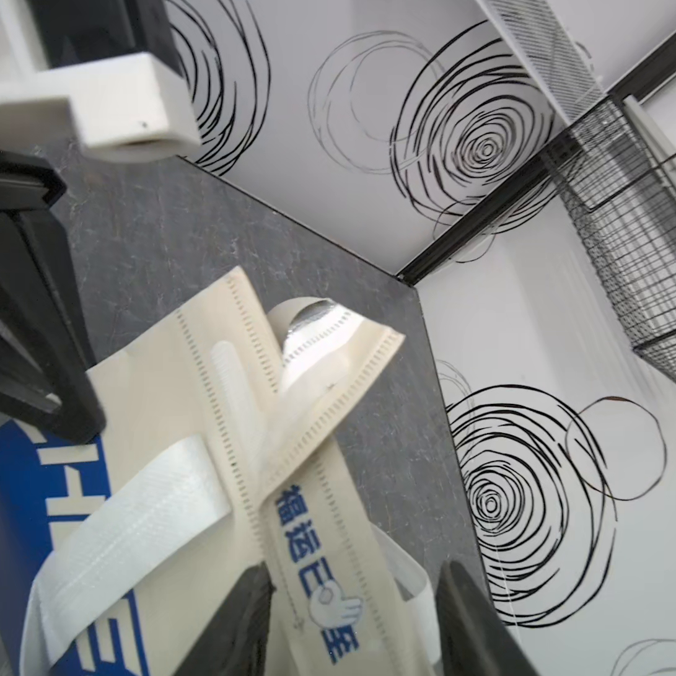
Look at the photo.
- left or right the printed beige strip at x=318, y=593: Left
